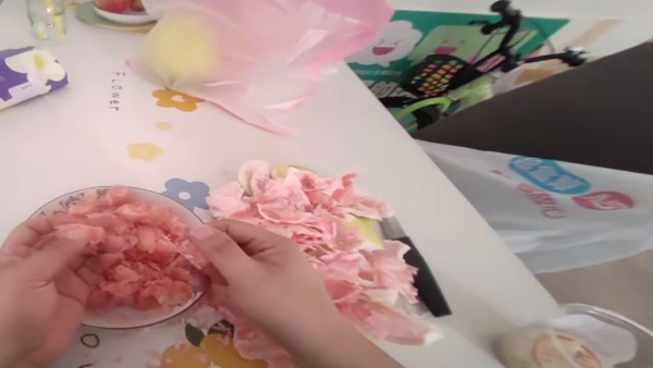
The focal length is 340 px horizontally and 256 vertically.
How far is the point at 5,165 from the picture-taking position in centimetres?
31.8

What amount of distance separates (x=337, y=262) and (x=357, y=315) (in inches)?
2.58

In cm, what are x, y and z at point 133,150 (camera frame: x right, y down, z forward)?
(-24.1, -7.1, 44.0)

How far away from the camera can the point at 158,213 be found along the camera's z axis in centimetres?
31.8

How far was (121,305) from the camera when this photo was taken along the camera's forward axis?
262mm

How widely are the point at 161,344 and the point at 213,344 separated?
0.158 ft

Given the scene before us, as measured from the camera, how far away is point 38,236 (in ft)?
0.639

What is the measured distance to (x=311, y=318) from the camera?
0.790ft

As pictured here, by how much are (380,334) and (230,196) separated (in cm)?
21.4

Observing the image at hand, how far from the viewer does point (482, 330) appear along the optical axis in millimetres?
446

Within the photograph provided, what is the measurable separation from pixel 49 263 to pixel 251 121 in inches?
17.75

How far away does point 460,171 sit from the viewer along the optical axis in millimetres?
889

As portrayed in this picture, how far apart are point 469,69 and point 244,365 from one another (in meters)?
1.525

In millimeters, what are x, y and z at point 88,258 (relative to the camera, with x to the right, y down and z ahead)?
(-163, 77, 219)

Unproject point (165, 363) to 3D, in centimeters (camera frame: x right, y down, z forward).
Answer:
(-11.6, 20.7, 26.5)

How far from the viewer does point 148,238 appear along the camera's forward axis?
0.958 feet

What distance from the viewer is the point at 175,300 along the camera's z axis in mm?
286
